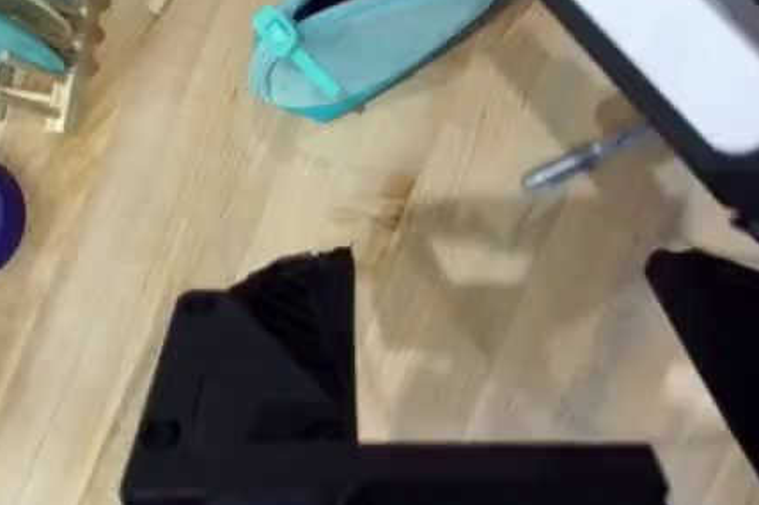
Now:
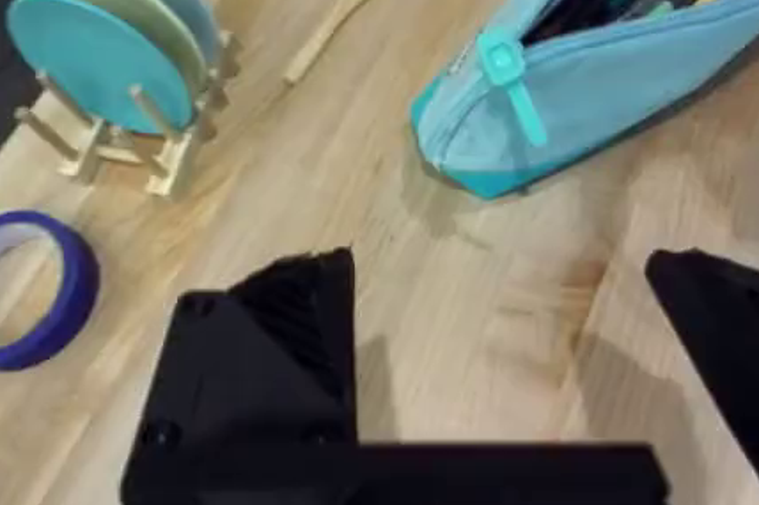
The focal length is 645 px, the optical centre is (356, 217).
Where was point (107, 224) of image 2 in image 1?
[23, 155]
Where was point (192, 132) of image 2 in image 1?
[74, 71]
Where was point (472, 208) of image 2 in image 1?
[311, 131]
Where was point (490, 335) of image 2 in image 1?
[323, 240]
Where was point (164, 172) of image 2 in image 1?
[56, 113]
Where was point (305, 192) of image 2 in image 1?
[177, 120]
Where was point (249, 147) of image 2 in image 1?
[127, 80]
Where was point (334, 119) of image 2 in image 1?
[195, 49]
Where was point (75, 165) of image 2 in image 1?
out of view
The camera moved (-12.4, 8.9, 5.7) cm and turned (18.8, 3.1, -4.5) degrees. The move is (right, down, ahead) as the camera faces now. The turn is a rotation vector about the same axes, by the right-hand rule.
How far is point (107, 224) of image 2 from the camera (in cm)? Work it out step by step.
Match in image 1: (23, 155)
Lens distortion: small
Corrected for the turn = (23, 155) rotated by (-18.8, -3.1, 4.5) degrees = (-31, 342)
Parallax in x = -31 - 107 = -138 px
Pixels from centre = -31 - 356 = -387 px
Depth = (focal length * move right - pixels from centre * move ahead) / parallax = (645 * (-12.4) - (-387) * 5.7) / (-138) = (-7998 - (-2205.9)) / (-138) = -5792.1 / (-138) = 42.0 cm
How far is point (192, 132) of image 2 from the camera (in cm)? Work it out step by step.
Match in image 1: (74, 71)
Lens distortion: small
Corrected for the turn = (74, 71) rotated by (-18.8, -3.1, 4.5) degrees = (43, 261)
Parallax in x = 43 - 192 = -149 px
Pixels from centre = 43 - 356 = -313 px
Depth = (focal length * move right - pixels from centre * move ahead) / parallax = (645 * (-12.4) - (-313) * 5.7) / (-149) = (-7998 - (-1784.1)) / (-149) = -6213.9 / (-149) = 41.7 cm
